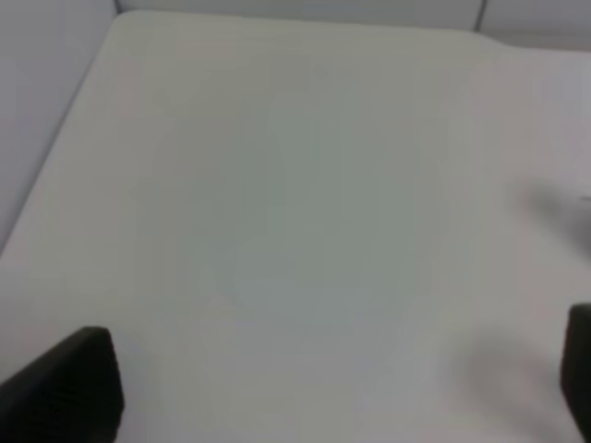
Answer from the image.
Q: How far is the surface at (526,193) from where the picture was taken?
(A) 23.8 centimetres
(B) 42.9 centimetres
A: (B)
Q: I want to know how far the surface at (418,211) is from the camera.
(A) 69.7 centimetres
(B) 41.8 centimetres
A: (B)
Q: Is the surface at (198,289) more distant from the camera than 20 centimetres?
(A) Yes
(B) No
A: (A)
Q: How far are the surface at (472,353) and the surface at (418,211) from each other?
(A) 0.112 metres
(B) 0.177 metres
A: (A)
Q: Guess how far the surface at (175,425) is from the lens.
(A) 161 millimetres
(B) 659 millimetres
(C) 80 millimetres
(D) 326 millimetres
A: (D)
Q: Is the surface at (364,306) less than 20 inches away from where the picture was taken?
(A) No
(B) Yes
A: (B)
